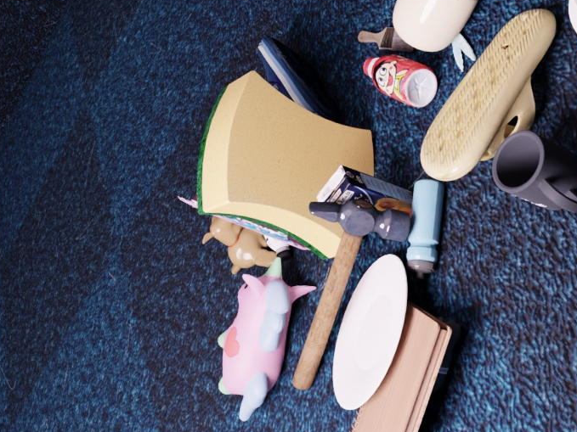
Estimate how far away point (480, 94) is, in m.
0.916
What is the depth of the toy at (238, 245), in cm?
131.8
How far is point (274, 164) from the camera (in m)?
1.067
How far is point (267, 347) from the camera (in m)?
1.127
